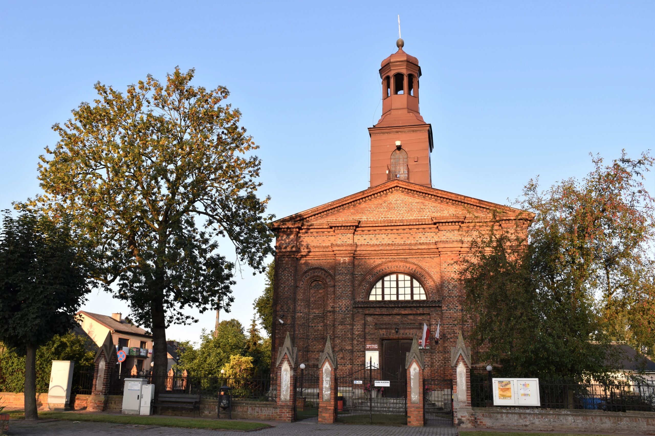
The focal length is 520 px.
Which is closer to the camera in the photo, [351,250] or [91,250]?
[91,250]

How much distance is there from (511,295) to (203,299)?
12.7 meters

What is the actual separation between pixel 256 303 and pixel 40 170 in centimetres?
2978

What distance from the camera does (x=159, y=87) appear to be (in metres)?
22.1

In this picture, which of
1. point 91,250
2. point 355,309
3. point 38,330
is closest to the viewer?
point 38,330

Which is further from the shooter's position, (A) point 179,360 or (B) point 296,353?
(A) point 179,360

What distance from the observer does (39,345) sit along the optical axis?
57.0 ft

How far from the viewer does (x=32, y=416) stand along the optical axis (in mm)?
16438

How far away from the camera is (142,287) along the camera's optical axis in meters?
20.9

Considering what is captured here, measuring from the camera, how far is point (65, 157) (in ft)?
67.7

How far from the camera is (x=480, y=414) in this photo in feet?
53.8

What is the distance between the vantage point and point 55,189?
2042 cm

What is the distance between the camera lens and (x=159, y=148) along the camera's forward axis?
802 inches

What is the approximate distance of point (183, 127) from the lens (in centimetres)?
2239

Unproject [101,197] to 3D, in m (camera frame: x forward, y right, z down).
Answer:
(20.27, -8.79, -0.81)

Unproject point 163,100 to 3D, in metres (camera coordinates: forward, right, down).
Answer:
(22.27, -7.02, -5.01)

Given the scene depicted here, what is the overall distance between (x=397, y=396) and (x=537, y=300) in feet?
26.0

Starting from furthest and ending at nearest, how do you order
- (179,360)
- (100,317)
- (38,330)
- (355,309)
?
1. (100,317)
2. (179,360)
3. (355,309)
4. (38,330)

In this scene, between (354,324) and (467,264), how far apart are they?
6.03 meters

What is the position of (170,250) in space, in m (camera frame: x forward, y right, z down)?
(20.05, -6.07, 1.26)

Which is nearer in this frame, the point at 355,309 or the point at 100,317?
the point at 355,309

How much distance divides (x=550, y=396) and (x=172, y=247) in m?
14.5

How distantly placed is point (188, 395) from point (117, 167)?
903 cm
